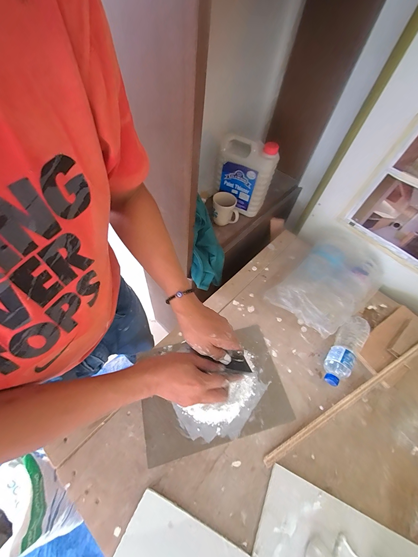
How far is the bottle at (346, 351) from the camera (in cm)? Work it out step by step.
Edges: (361, 316), (328, 384)
Physical span: about 19.9 cm
Apparent span = sqrt((361 - 328)^2 + (384 - 316)^2) = 76 px
Focal length: about 230 px
Depth = focal length * physical span / apparent span = 230 * 19.9 / 76 = 60.2 cm
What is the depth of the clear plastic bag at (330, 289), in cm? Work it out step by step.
Edges: (368, 246), (297, 321)
Physical span: about 31.4 cm
Apparent span = sqrt((368 - 297)^2 + (321 - 246)^2) = 103 px
Depth = focal length * physical span / apparent span = 230 * 31.4 / 103 = 70.1 cm
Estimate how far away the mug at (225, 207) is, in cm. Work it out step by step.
Edges: (222, 191), (222, 226)
Physical span: about 11.9 cm
Apparent span = 226 - 191 = 35 px
Depth = focal length * physical span / apparent span = 230 * 11.9 / 35 = 78.2 cm
